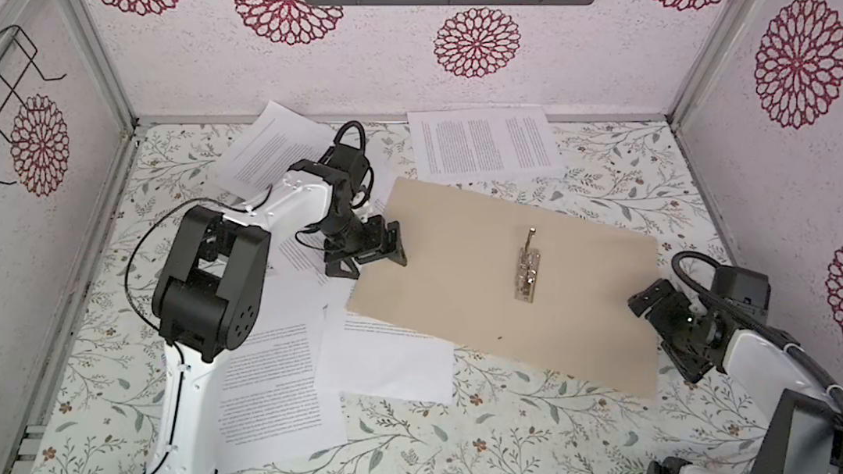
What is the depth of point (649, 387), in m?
0.88
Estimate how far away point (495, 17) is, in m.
1.10
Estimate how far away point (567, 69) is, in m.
1.20
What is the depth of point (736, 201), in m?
1.10
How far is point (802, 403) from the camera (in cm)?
45.5
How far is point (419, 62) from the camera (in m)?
1.18
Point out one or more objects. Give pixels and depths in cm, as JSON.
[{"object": "white printed sheet", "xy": [505, 145], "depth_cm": 119.5}]
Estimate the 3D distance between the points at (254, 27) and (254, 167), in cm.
27.1
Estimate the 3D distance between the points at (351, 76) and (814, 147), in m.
0.81
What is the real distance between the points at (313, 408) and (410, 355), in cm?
16.9
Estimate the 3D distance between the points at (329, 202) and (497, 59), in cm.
59.4
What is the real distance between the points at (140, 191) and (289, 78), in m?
0.37
